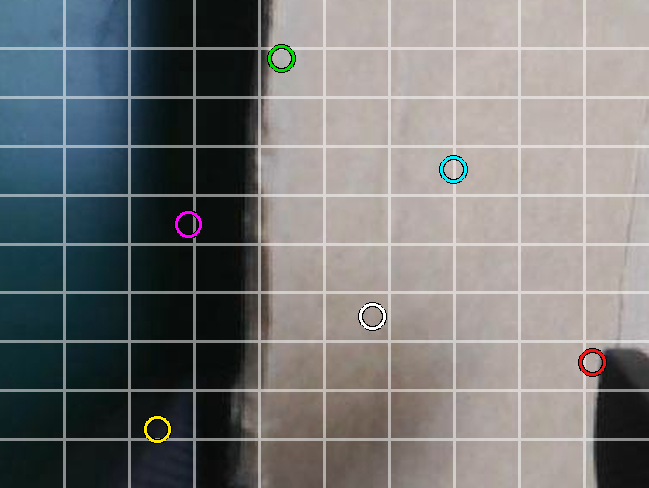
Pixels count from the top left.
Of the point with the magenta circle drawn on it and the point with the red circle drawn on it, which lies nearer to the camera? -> The point with the magenta circle drawn on it, I think.
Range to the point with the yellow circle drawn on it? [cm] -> Close to 10.0 cm.
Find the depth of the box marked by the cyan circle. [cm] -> I'd say 13.1 cm.
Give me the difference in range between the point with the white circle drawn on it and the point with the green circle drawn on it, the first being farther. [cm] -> Just about 2.1 cm.
